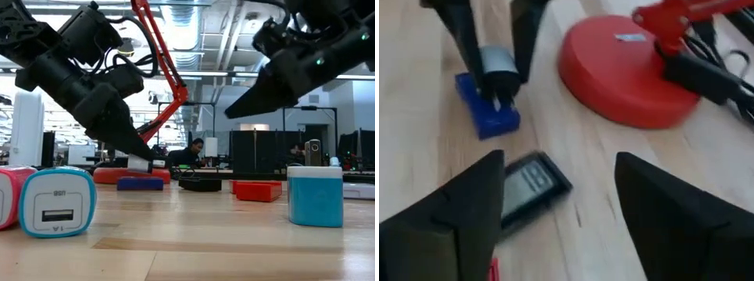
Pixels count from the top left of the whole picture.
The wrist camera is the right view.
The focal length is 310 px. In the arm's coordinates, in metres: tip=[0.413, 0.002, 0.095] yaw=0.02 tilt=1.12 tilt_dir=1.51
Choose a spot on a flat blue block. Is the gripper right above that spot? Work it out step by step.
Flat blue block: at (486, 112)
Spot straight below the gripper: (522, 264)
Gap right in the picture ~ -0.033 m
Gap up in the picture ~ 0.102 m
Picture right, in the arm's axes = (cos(yaw), sin(yaw)) = (cos(0.02), sin(0.02)) = (1.000, 0.020)
Picture up, in the arm's axes = (-sin(yaw), cos(yaw)) = (-0.020, 1.000)
Move = gap right * picture right + gap up * picture up = -0.033 * (1.000, 0.020) + 0.102 * (-0.020, 1.000) = (-0.035, 0.101) m
New position = tip + move = (0.413, 0.002) + (-0.035, 0.101) = (0.378, 0.103) m
Length of the move = sqrt((-0.035)**2 + 0.101**2) = 0.107 m
Lined up (within 0.02 m)? 0.107 >= 0.02, so no
